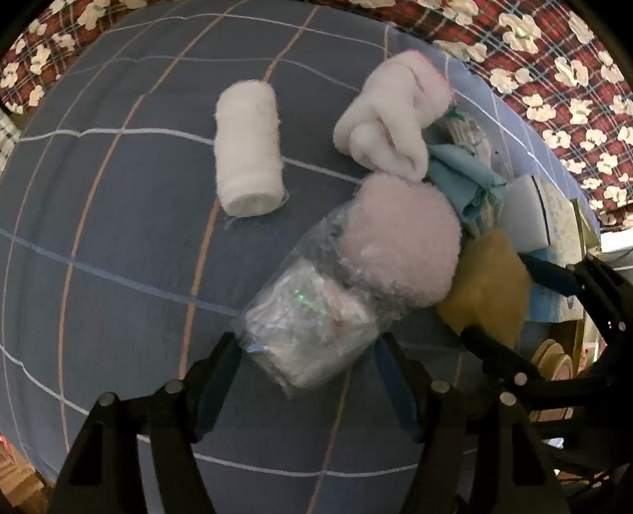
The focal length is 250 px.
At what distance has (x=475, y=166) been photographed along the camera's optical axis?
0.413 feet

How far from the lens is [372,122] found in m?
0.107

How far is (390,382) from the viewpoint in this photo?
90mm

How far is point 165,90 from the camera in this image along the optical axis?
0.424 ft

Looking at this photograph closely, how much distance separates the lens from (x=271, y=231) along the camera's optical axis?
13.1cm

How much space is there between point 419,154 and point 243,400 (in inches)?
6.28

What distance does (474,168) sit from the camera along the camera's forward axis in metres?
0.121

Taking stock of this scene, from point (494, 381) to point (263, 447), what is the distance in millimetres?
195

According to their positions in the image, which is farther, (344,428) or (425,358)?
(425,358)

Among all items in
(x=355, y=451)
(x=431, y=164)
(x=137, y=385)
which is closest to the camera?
(x=137, y=385)

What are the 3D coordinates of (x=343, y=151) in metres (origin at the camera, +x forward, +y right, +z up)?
(0.139, 0.016, 0.063)

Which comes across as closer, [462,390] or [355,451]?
[355,451]

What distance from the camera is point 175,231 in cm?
11.8

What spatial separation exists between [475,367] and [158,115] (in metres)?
0.299

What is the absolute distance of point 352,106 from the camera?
0.362 ft

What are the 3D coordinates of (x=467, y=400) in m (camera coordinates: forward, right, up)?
(0.065, 0.054, -0.049)

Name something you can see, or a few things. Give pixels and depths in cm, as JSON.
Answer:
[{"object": "sponge", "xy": [489, 288], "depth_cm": 11.7}, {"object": "blue checked cloth", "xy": [110, 239], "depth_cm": 10.7}]

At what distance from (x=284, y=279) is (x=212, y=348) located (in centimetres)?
5.4
